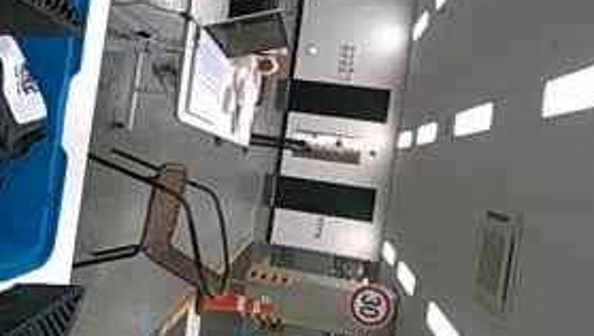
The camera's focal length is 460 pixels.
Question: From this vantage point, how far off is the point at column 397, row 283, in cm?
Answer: Looks like 849.5 cm.

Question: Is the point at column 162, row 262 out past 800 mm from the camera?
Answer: yes

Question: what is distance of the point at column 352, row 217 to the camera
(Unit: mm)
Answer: Close to 9905 mm.

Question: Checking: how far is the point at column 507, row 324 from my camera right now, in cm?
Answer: Approximately 391.6 cm.

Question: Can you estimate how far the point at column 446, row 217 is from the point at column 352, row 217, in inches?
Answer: It comes to 153.5 in.

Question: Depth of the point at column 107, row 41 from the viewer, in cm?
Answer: Its depth is about 130.5 cm.

